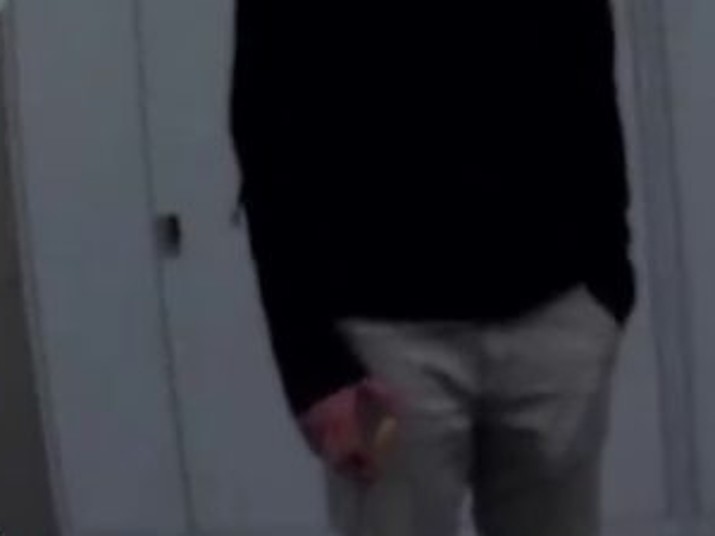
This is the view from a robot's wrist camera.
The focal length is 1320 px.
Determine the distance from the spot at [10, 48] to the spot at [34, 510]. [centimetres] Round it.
154 centimetres
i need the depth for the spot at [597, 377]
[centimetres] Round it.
165 centimetres
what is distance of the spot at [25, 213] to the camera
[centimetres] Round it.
411 centimetres
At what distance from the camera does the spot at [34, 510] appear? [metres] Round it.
4.26 metres
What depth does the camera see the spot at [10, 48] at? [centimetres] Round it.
406 centimetres
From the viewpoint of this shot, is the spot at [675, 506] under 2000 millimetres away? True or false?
false
